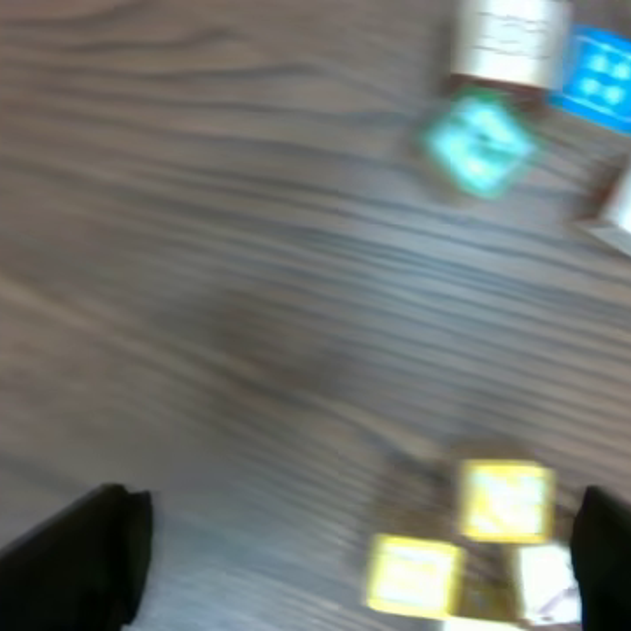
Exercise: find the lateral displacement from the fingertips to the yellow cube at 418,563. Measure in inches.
Right: 1.2 inches

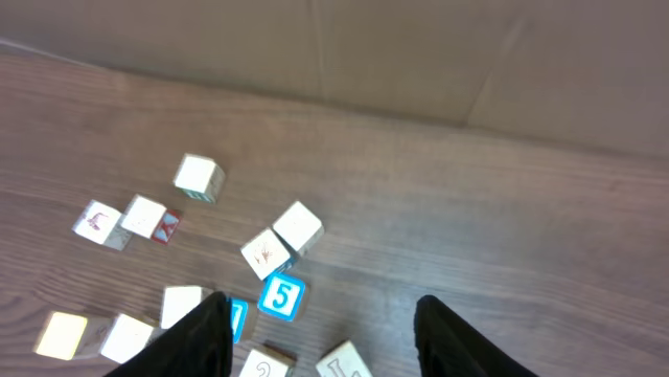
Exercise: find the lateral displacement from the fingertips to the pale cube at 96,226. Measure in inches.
Left: 8.2 inches

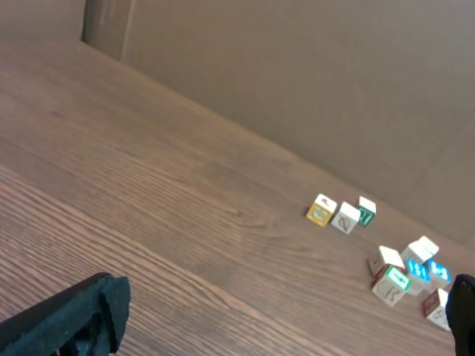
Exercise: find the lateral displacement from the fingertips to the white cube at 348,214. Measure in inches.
Right: 4.1 inches

